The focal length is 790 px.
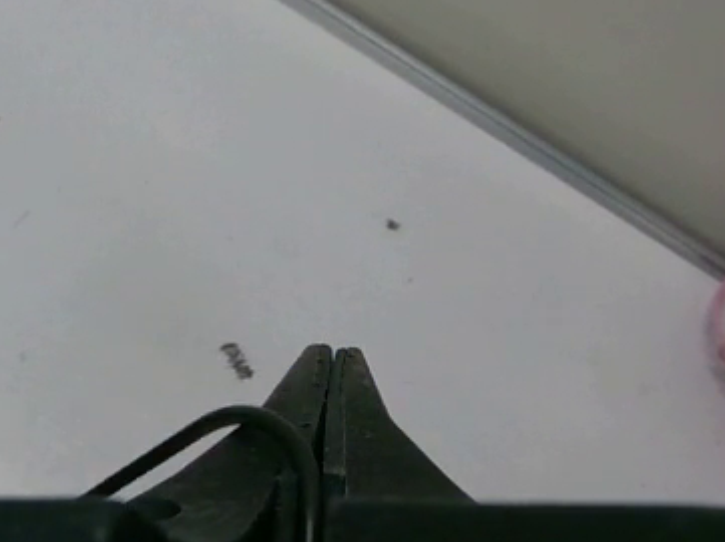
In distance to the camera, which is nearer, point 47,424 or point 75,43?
point 47,424

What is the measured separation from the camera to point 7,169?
54.2 centimetres

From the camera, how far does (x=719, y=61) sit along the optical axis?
578mm

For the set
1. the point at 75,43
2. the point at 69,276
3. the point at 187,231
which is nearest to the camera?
the point at 69,276

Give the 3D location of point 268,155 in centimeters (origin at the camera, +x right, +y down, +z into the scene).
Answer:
(-7.3, -8.9, 61.1)

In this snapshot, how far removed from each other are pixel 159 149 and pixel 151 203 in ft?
0.165

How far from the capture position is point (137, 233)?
1.782ft

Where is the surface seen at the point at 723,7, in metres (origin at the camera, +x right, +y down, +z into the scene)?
(0.255, -0.186, 0.549)

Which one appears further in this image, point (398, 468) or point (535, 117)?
point (535, 117)

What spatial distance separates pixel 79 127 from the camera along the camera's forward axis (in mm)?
577

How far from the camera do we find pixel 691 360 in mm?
615

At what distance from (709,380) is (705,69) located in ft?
0.780

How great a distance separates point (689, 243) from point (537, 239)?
0.152 m

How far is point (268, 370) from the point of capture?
0.516 metres

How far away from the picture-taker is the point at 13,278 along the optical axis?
1.647ft

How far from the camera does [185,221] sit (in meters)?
0.559

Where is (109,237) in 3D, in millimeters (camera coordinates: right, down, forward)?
(-172, -22, 535)

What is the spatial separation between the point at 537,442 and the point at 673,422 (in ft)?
0.379

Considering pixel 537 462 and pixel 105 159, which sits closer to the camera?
pixel 537 462

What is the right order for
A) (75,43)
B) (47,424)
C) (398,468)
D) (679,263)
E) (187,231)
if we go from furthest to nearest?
1. (679,263)
2. (75,43)
3. (187,231)
4. (47,424)
5. (398,468)

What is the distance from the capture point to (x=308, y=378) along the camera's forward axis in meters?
0.124

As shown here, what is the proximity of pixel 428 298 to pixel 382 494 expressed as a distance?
1.650ft
